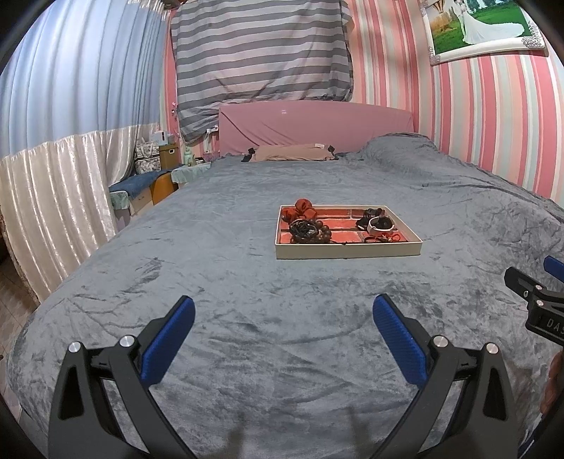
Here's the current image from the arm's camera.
Camera-to-rust-red scrunchie at x=302, y=208 range?
A: 59.4 cm
B: 92.4 cm
A
Depth estimate for the tan pillow at x=292, y=152, please.
A: 177.1 cm
B: 81.9 cm
A
distance from camera to the grey-striped sheet at x=261, y=53?
A: 301.3 cm
B: 153.8 cm
C: 78.5 cm
D: 590.3 cm
B
How far back is the pink headboard at x=313, y=123 relative to the grey velvet bedspread at x=246, y=353, as seen by the camera?
A: 43.1 cm
B: 160.8 cm
C: 83.2 cm
D: 310.5 cm
B
Now find how far the jewelry tray at x=347, y=250 is from the pink headboard at x=313, y=123.
A: 1407.1 cm
B: 354.7 cm
C: 178.1 cm
D: 706.4 cm
C
Estimate depth: the jewelry tray at x=347, y=250.
A: 143.2 cm
B: 77.9 cm
C: 42.4 cm
D: 23.1 cm
C
Find out if point x=303, y=415 is farther than 10 cm from the camera
A: Yes
B: No
A
